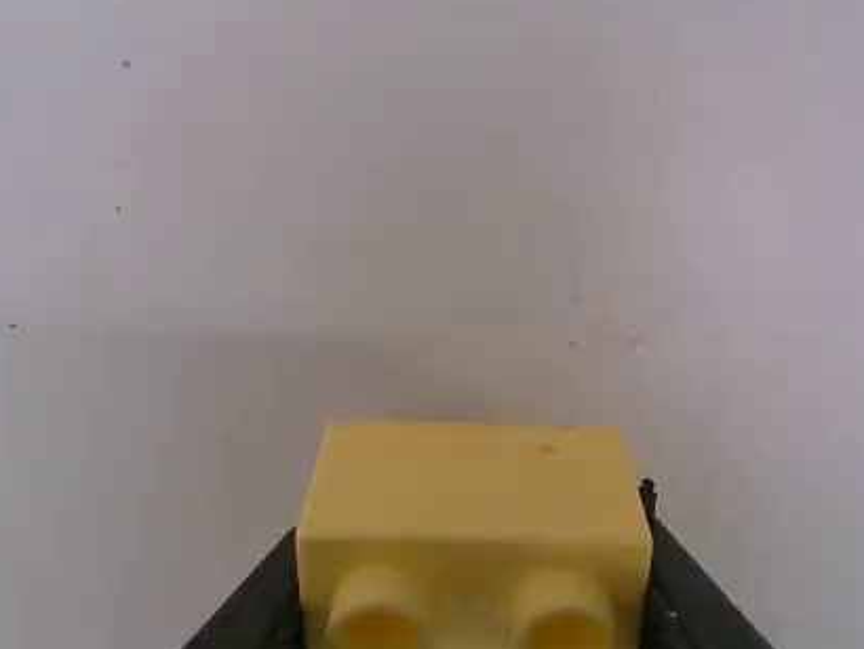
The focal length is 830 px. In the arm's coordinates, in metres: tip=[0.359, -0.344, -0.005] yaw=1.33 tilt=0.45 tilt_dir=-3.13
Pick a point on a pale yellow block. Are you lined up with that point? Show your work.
Pale yellow block: at (473, 557)
Going straight down, the gripper lands at: (473, 563)
Gap right in the picture ≈ 0.002 m
Gap up in the picture ≈ 0.008 m
Picture right, in the arm's axes = (cos(yaw), sin(yaw)) = (cos(1.33), sin(1.33)) = (0.238, 0.971)
Picture up, in the arm's axes = (-sin(yaw), cos(yaw)) = (-0.971, 0.238)
Move = gap right × picture right + gap up × picture up = 0.002 × (0.238, 0.971) + 0.008 × (-0.971, 0.238) = (-0.007, 0.004) m
New position = tip + move = (0.359, -0.344) + (-0.007, 0.004) = (0.352, -0.340) m
Distance to move = √((-0.007)² + 0.004²) = 0.008 m
Lined up (within 0.02 m)? 0.008 < 0.02, so yes
